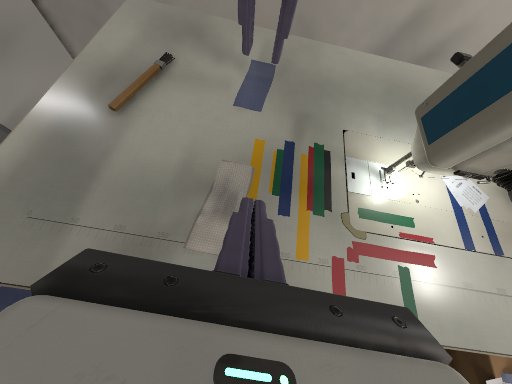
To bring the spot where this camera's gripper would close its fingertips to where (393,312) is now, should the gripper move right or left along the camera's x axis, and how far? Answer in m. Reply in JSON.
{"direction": "right", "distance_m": 0.057}

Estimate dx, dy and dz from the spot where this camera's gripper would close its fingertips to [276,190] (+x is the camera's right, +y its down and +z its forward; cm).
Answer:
(3.4, -2.1, 6.7)

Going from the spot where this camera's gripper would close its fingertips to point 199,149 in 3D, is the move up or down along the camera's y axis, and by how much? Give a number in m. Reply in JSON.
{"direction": "up", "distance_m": 0.081}

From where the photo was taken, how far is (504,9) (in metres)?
0.634

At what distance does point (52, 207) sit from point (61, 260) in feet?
0.216

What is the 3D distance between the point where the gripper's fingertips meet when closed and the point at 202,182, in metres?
0.095

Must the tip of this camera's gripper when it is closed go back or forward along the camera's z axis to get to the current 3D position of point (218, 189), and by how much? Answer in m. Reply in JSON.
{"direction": "forward", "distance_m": 0.055}

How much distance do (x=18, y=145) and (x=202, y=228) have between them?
26.4 centimetres

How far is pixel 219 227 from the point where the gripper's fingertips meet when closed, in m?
0.057

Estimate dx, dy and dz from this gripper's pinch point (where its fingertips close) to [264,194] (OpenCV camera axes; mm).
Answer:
(16, -15, 63)

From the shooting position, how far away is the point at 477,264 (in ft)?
0.889

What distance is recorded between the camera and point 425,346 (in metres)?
0.063

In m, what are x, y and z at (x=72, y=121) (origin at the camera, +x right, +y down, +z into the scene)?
(-0.261, -0.100, 0.275)

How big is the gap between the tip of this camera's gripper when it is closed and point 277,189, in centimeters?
8.0

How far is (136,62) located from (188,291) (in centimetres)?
42.2

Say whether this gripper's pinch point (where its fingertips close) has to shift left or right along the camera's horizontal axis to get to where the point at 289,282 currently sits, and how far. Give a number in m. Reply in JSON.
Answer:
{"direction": "right", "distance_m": 0.044}

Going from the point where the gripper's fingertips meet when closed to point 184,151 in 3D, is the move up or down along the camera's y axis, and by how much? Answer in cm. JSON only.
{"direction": "up", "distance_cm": 7.7}

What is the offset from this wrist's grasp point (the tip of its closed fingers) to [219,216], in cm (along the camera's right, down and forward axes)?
(-4.1, 1.2, 3.4)

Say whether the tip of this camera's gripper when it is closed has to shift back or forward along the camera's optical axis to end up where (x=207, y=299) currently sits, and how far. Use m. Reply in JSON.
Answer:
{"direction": "back", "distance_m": 0.146}

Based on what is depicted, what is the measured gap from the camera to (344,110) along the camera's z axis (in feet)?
1.185
